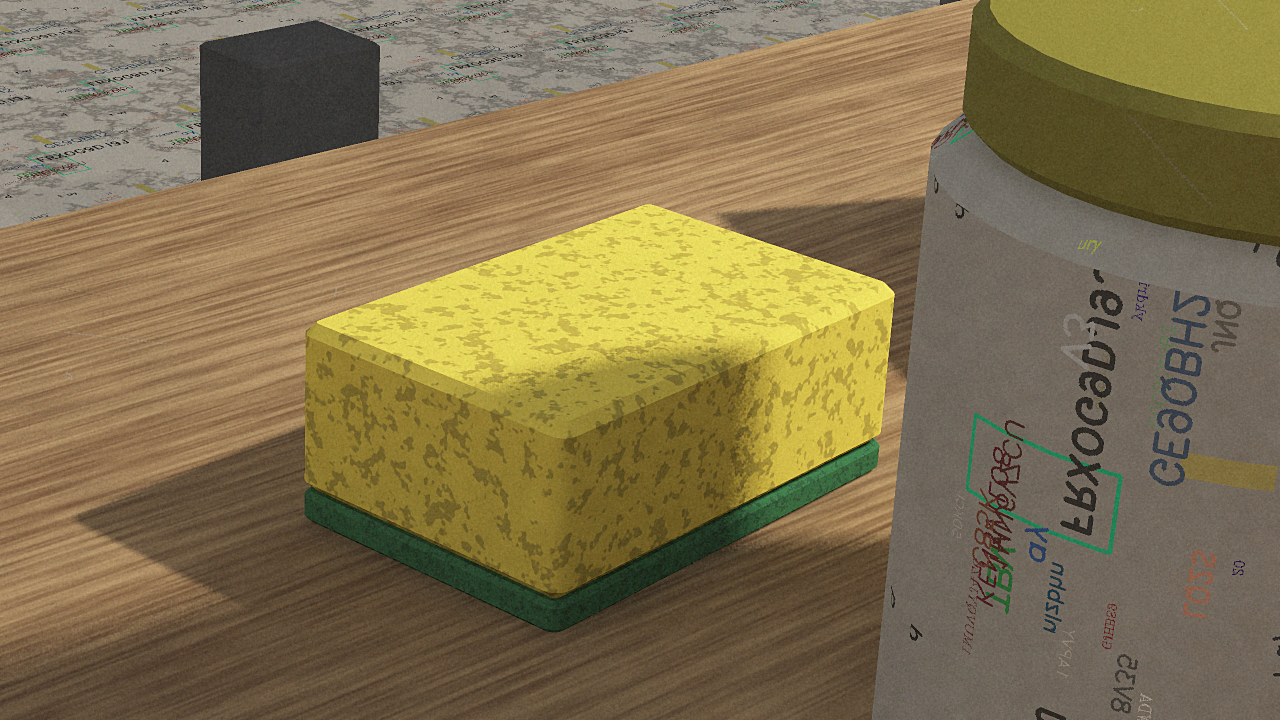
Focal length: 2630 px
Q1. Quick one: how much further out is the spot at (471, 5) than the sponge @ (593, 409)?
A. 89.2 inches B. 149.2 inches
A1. B

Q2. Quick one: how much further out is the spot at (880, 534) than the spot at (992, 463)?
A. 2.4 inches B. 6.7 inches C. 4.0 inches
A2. B

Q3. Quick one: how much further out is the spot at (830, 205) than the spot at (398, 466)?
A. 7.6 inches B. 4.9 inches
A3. A

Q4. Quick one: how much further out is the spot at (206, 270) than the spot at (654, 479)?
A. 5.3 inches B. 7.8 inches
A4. A

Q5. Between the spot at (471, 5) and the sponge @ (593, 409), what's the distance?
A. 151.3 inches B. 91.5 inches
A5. A

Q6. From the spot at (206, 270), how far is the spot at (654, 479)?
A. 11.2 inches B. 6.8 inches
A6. B

